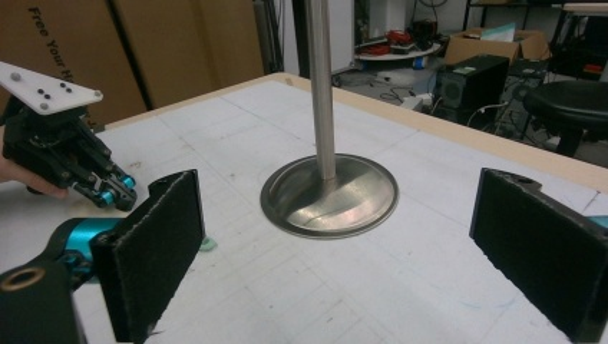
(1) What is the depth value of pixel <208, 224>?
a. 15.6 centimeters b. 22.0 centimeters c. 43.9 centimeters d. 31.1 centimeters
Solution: d. 31.1 centimeters
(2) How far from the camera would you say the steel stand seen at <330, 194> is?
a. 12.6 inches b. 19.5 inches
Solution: a. 12.6 inches
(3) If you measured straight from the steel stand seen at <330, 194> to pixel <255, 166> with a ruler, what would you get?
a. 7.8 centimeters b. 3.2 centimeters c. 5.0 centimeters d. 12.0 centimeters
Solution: d. 12.0 centimeters
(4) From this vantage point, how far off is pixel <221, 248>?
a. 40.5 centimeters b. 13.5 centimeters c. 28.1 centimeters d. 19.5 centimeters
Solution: c. 28.1 centimeters
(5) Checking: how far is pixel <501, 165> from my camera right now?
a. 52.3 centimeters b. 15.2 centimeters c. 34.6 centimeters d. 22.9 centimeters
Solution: c. 34.6 centimeters
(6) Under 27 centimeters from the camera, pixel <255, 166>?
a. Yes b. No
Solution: b. No
